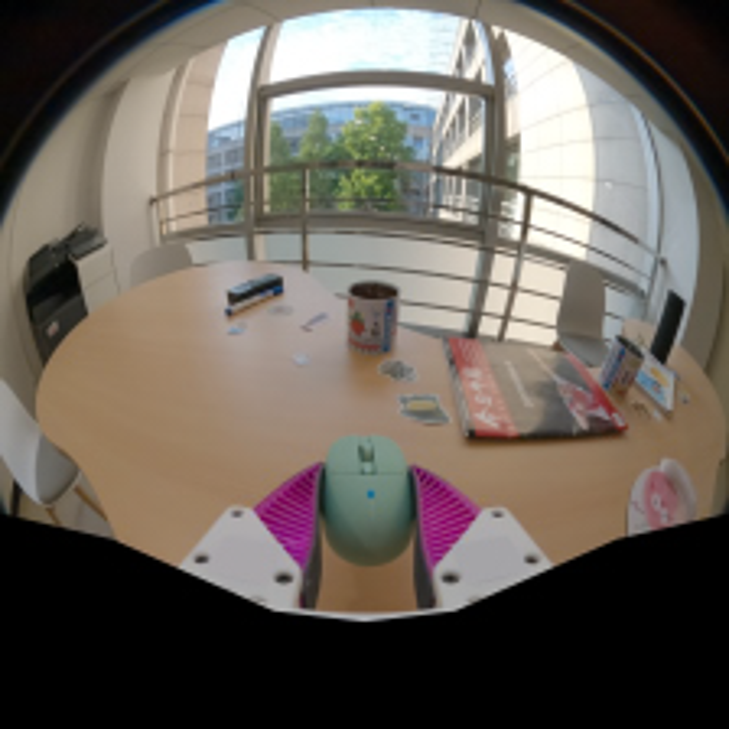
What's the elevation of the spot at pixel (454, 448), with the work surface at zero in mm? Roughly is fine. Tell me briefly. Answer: It's 0 millimetres up.
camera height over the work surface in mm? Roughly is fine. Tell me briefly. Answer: It's 222 millimetres up.
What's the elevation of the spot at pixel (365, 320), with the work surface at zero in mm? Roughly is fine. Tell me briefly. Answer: Its height is 51 millimetres.
